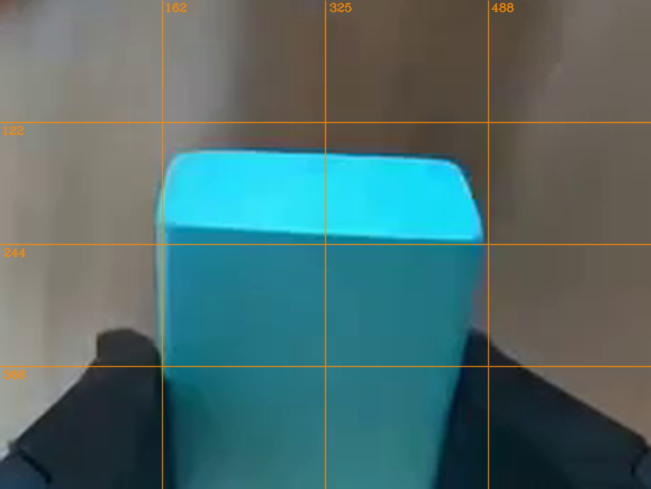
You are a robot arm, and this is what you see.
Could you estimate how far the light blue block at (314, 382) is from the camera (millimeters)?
Looks like 89 mm.
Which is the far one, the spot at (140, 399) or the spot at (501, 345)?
The spot at (501, 345) is the farther one.
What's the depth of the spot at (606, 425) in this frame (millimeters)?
Estimated at 82 mm.
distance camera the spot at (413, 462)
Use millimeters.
Approximately 95 mm.
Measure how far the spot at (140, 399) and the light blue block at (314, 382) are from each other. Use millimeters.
17 mm
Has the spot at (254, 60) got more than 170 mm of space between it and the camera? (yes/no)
no
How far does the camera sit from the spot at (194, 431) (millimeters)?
Its depth is about 91 mm.
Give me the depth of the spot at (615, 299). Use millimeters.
About 127 mm.
